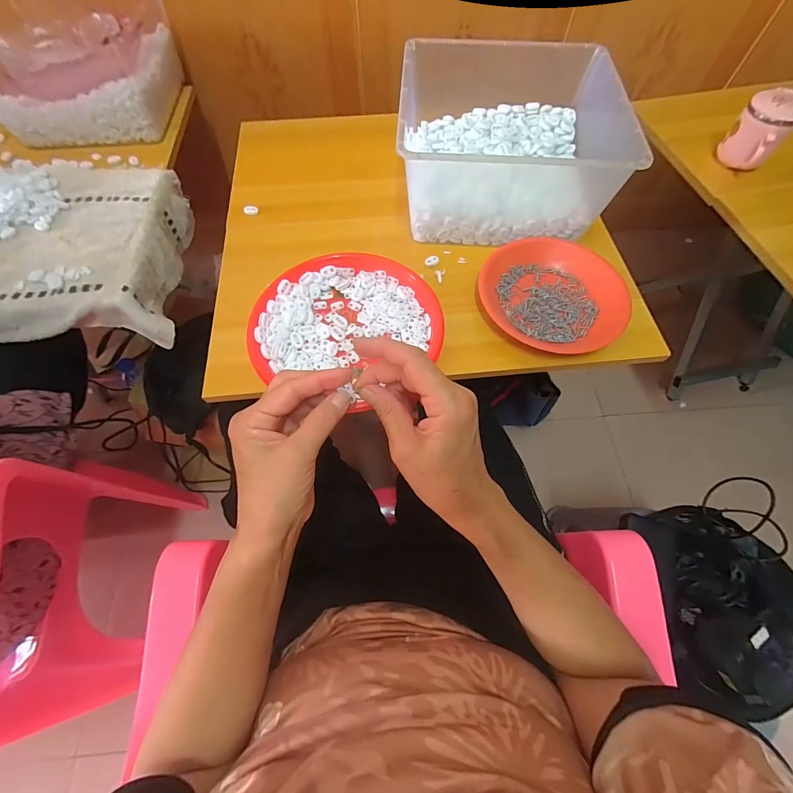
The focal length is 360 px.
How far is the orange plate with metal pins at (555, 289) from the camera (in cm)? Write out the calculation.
Edge pixels: (478, 296), (631, 296)
True size ~ 20.9 cm
Size in pixels = 631 - 478 = 153 px
Distance from the camera = focal length * true size / size in pixels = 360 * 20.9 / 153 = 49.2 cm
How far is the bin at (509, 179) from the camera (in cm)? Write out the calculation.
Edge pixels: (396, 150), (652, 152)
True size ~ 38.0 cm
Size in pixels = sqrt((652 - 396)**2 + (152 - 150)**2) = 256 px
Distance from the camera = focal length * true size / size in pixels = 360 * 38.0 / 256 = 53.4 cm
